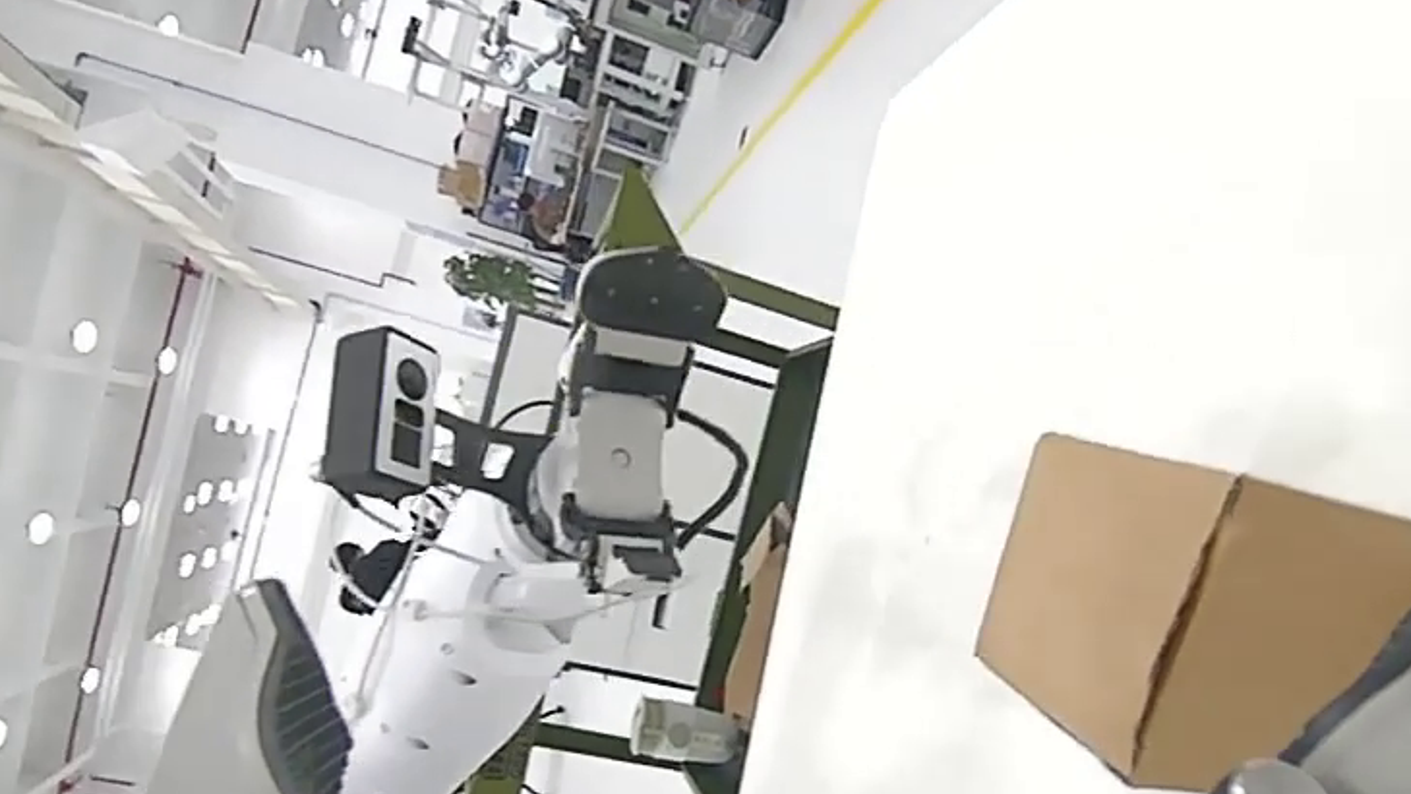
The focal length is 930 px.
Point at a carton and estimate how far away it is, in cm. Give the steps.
Pixel: (1202, 609)
Opposite edges: (1166, 791), (1251, 477)
Size in pixels = sqrt((1251 - 1166)^2 + (791 - 477)^2) = 325 px
Actual size: about 8.0 cm
Distance from the camera = focal length * actual size / size in pixels = 930 * 8.0 / 325 = 22.9 cm
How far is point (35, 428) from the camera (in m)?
4.984
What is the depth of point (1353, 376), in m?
0.284
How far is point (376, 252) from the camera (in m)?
5.834
